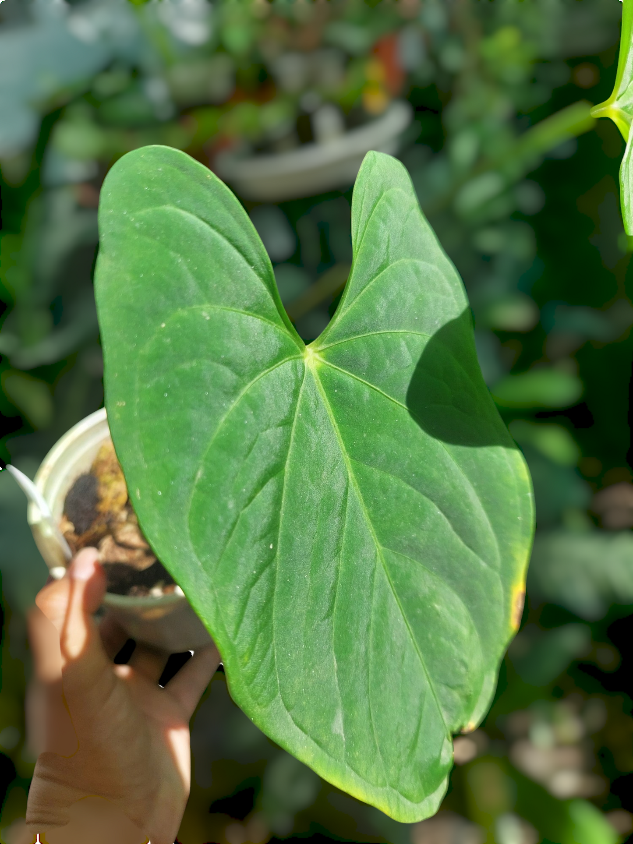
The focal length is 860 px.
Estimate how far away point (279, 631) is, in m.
0.268
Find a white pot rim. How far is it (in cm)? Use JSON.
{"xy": [46, 492], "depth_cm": 36.5}
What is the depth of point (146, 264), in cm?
25.6
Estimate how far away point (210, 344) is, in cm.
26.4
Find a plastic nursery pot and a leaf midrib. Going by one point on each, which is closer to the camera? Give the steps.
Plastic nursery pot: at (126, 609), depth ≈ 34.7 cm
Leaf midrib: at (373, 534), depth ≈ 29.8 cm
Depths: 29.8 < 34.7
Closer: leaf midrib
